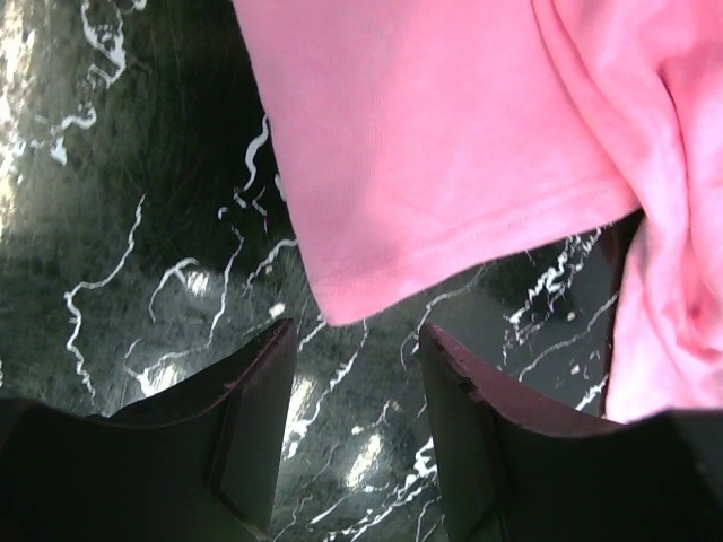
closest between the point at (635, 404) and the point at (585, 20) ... The point at (585, 20).
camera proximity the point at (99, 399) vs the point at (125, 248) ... The point at (125, 248).
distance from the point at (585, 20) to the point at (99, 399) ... 209 millimeters.
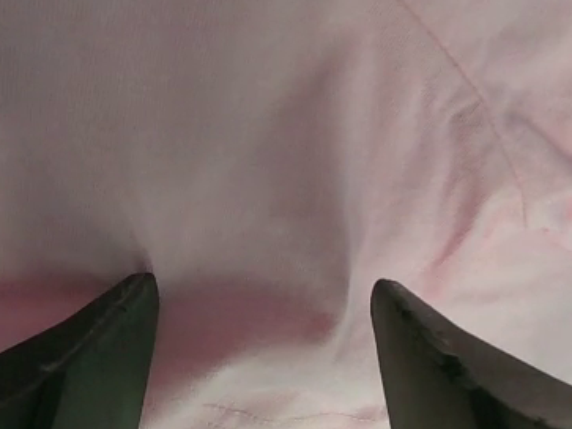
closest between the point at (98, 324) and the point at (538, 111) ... The point at (98, 324).
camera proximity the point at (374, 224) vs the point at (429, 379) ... The point at (429, 379).
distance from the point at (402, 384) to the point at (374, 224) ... 62 millimeters.
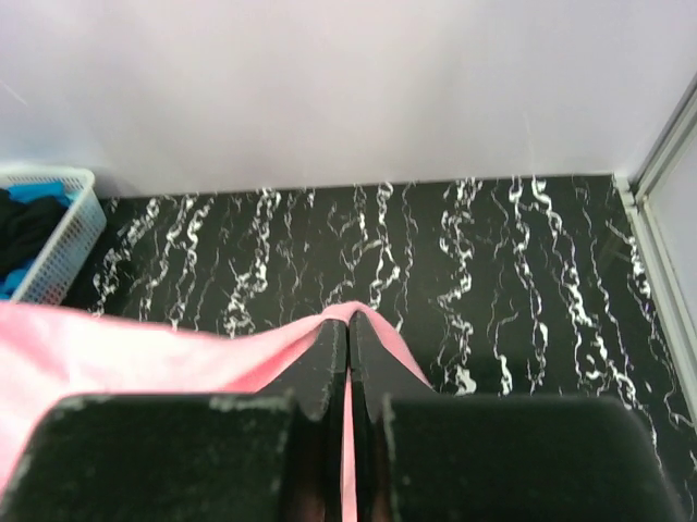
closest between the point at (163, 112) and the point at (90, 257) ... The point at (163, 112).
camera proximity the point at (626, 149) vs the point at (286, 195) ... The point at (626, 149).
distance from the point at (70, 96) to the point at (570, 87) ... 725 millimeters.
